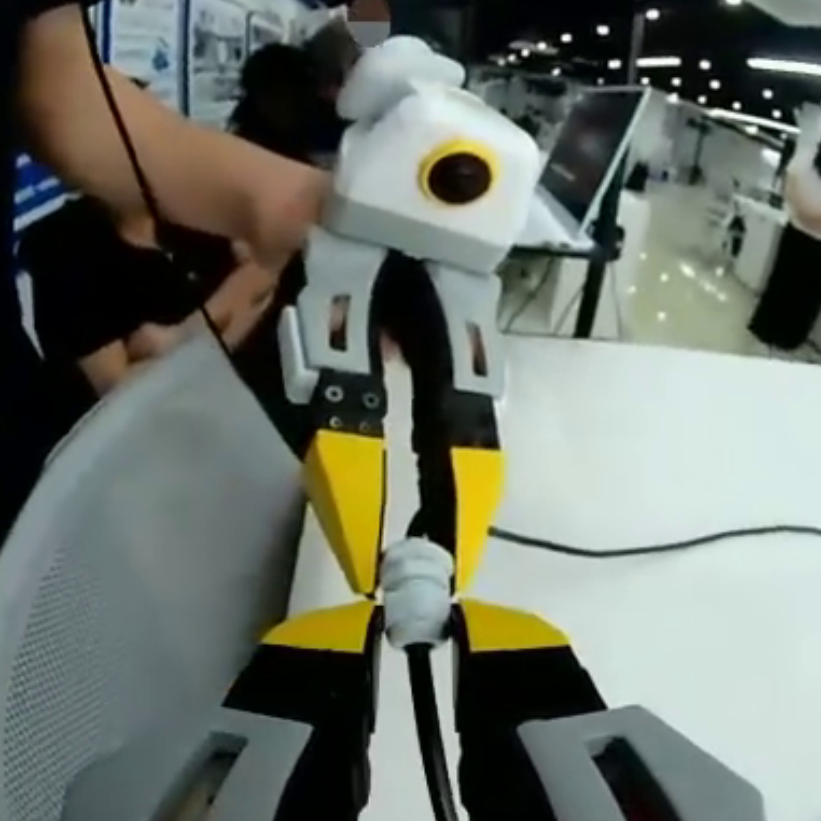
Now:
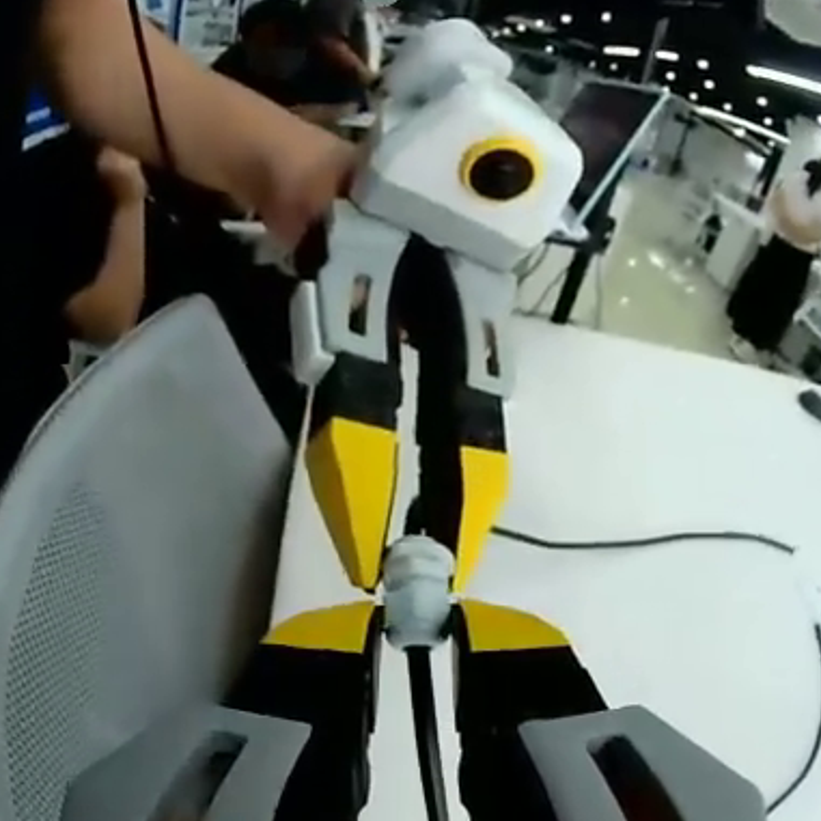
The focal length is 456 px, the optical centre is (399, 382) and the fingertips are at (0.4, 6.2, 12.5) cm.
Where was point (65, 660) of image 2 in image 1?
[73, 678]
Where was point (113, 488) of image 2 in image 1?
[123, 516]
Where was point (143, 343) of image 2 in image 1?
[147, 379]
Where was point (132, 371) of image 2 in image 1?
[138, 406]
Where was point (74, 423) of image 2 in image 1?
[81, 458]
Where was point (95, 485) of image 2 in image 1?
[105, 515]
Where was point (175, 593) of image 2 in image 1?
[188, 611]
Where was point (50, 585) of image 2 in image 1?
[57, 606]
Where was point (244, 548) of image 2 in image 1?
[263, 570]
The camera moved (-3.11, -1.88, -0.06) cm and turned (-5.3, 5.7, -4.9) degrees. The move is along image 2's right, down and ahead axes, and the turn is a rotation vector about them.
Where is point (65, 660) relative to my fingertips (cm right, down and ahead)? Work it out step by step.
In image 1: (73, 678)
Lens distortion: too large to triangulate
Depth by eye ≈ 15.6 cm
Right of the camera ≈ -17.5 cm
Down from the camera ≈ 14.6 cm
Offset = (right, down, depth) - fingertips = (-17.5, 14.6, 15.6) - (0.4, 6.2, 12.5) = (-17.9, 8.4, 3.1) cm
Is that point where the fingertips would close? no
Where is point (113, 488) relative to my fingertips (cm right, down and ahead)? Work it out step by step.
In image 1: (123, 516)
Lens distortion: too large to triangulate
Depth by eye ≈ 22.4 cm
Right of the camera ≈ -16.8 cm
Down from the camera ≈ 6.2 cm
Offset = (right, down, depth) - fingertips = (-16.8, 6.2, 22.4) - (0.4, 6.2, 12.5) = (-17.2, 0.0, 9.9) cm
Is that point where the fingertips would close? no
